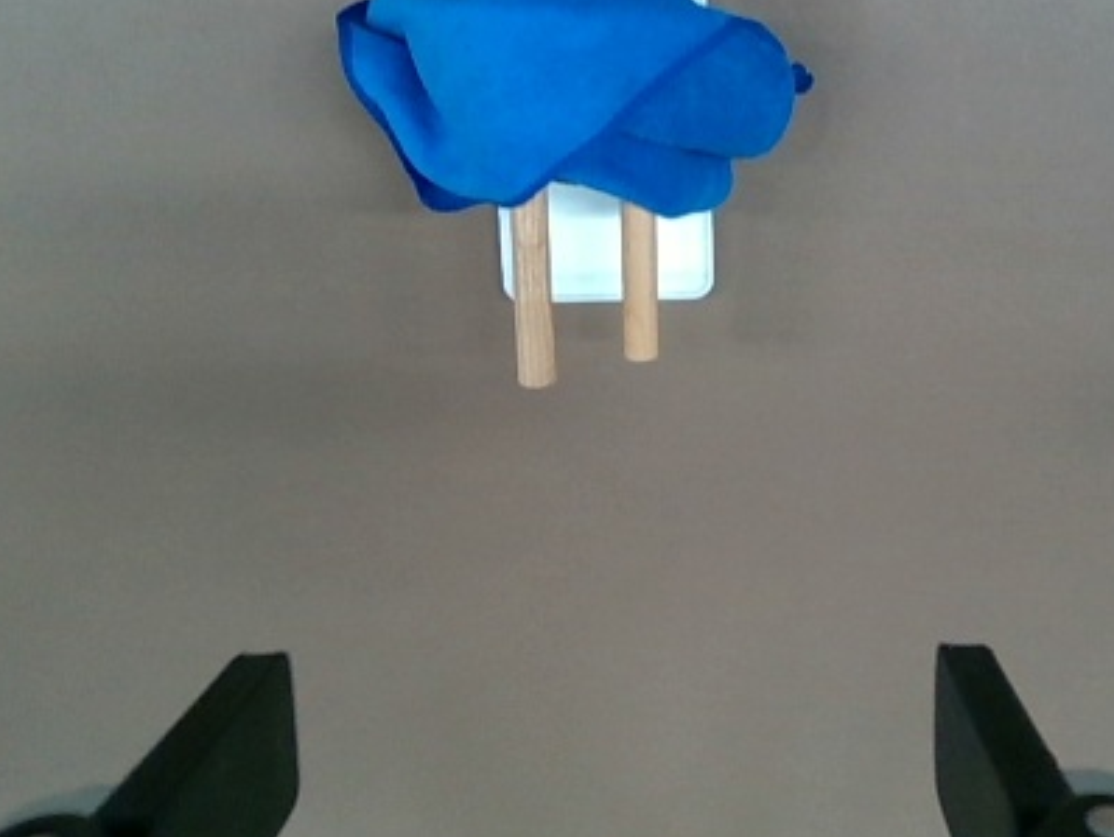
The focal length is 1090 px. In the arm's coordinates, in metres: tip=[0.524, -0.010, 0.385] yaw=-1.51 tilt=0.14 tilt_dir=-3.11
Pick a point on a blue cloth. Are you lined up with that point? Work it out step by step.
Blue cloth: pixel (508, 79)
Spot straight below the gripper: (670, 205)
Gap right in the image ≈ -0.053 m
Gap up in the image ≈ 0.073 m
Image right, in the arm's axes = (cos(yaw), sin(yaw)) = (cos(-1.51), sin(-1.51)) = (0.061, -0.998)
Image up, in the arm's axes = (-sin(yaw), cos(yaw)) = (0.998, 0.061)
Move = gap right × image right + gap up × image up = -0.053 × (0.061, -0.998) + 0.073 × (0.998, 0.061) = (0.070, 0.057) m
Goal = tip + move = (0.524, -0.010) + (0.070, 0.057) = (0.594, 0.047) m
Length of the move = √(0.070² + 0.057²) = 0.090 m
Lined up (within 0.02 m)? 0.090 ≥ 0.02, so no
